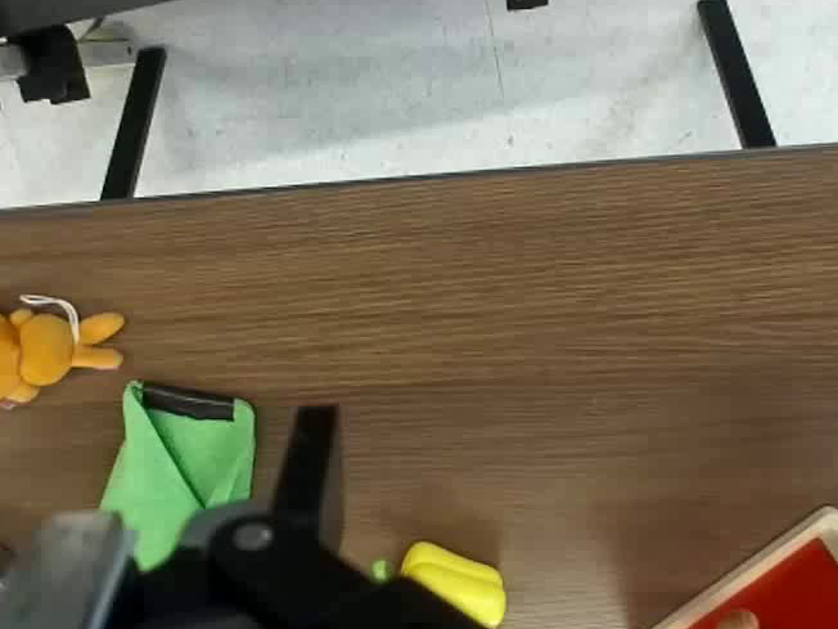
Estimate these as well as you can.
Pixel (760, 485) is 0 mm above the work surface.
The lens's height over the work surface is 468 mm.
